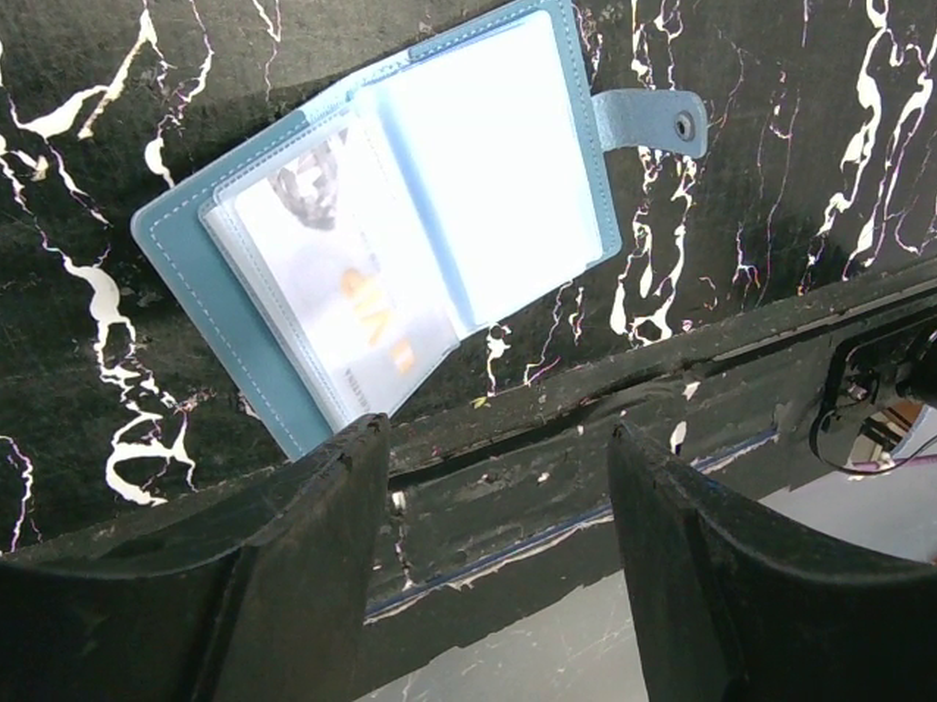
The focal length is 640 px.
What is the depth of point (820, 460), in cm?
45.1
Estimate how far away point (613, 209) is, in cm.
25.3
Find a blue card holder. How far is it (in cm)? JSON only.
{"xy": [363, 210], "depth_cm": 19.2}
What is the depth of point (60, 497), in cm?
20.3
